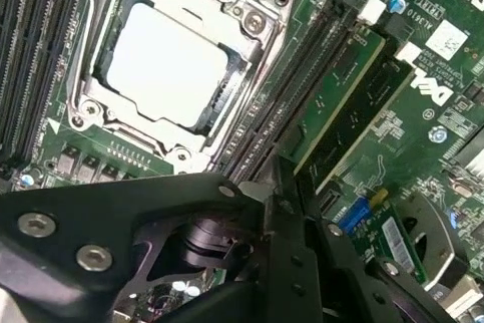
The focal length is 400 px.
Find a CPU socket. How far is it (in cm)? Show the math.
Position in the image: (183, 48)
Edge pixels: (79, 44), (259, 85)
Span in the image = √((259 - 79)² + (85 - 44)²) = 185 px
Physical span ≈ 7.8 cm
Depth = focal length × physical span / span in the image = 400 × 7.8 / 185 = 16.9 cm
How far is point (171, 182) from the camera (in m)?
0.105
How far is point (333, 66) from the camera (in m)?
0.168
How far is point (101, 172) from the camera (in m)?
0.201
